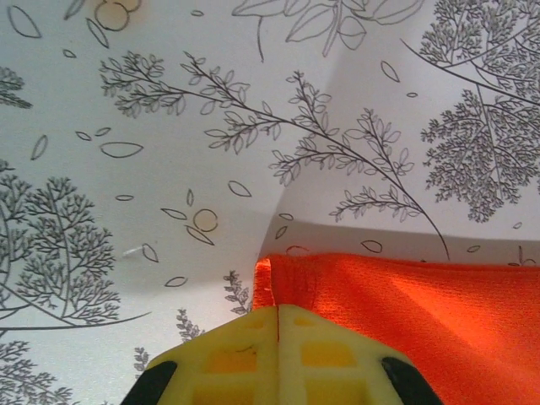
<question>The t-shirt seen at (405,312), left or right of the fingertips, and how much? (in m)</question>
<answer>right by 0.046 metres</answer>
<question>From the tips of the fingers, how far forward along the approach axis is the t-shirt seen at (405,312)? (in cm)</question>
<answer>2.0 centimetres</answer>
